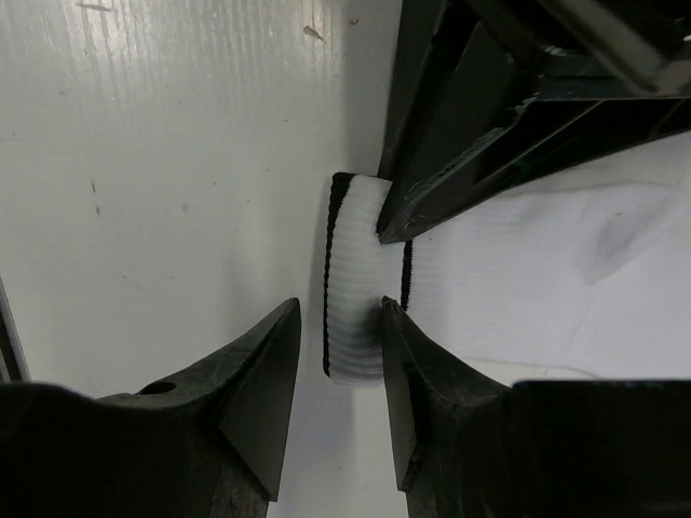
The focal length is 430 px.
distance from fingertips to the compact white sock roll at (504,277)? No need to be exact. approx. 81 millimeters
